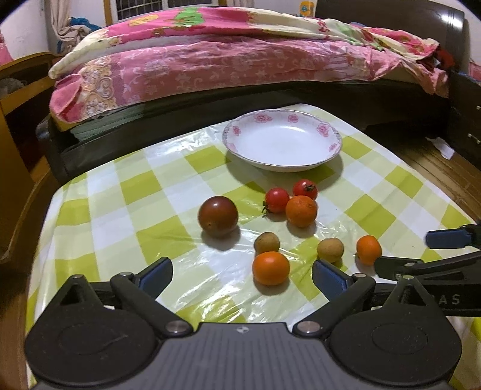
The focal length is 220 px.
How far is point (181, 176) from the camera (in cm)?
31.0
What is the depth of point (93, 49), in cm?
27.2
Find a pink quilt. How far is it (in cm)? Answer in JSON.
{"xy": [240, 54], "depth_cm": 35.7}
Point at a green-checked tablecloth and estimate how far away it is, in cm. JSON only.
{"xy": [126, 216], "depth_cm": 25.7}
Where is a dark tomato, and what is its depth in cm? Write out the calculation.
Position in the image: (217, 216)
Endpoints: (207, 199), (230, 234)
Apparent size = √((230 - 207)² + (234 - 199)²) = 42 px
Real size ≈ 4.1 cm
Depth = focal length × real size / apparent size = 220 × 4.1 / 42 = 21.5 cm
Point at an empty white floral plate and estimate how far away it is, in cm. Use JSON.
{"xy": [282, 139], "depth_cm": 35.6}
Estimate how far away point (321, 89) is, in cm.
46.4
